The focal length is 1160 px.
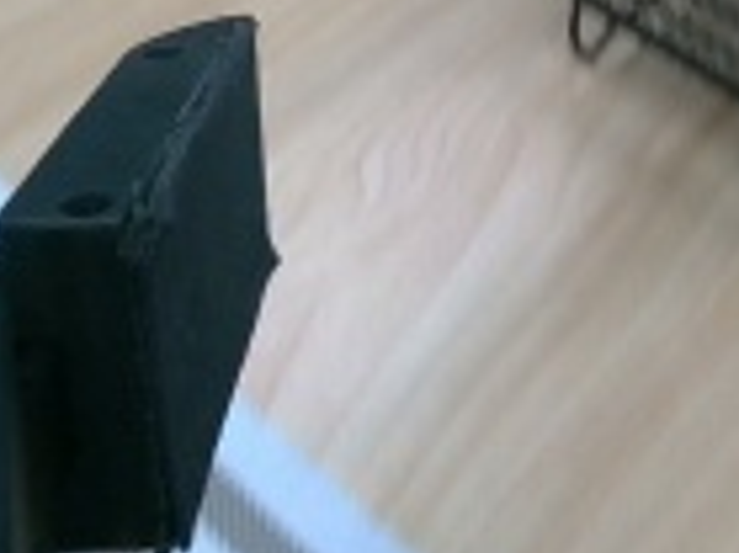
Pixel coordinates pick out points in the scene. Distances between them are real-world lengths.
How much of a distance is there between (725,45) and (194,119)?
292 millimetres

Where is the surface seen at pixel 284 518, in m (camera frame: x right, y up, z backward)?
(-0.018, -0.052, -0.261)

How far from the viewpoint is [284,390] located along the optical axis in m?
0.280

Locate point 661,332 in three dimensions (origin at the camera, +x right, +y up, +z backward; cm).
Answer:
(7.4, -1.4, -28.8)

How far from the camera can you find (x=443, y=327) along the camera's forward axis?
29.0 cm

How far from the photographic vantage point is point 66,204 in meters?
0.079

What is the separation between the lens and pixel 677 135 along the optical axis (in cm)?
32.6

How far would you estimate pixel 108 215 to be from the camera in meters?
0.077

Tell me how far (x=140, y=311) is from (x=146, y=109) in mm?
21

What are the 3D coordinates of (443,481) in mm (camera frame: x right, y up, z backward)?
(17, -46, -267)

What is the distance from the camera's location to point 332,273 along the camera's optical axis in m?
0.299

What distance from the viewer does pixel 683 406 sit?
0.277 m

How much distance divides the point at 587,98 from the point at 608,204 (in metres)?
0.040

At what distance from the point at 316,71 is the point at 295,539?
0.142 metres

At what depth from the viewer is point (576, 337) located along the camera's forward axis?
288 millimetres

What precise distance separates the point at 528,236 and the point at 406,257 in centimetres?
3.3

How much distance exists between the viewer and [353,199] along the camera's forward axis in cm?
31.2

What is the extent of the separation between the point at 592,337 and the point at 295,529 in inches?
3.38
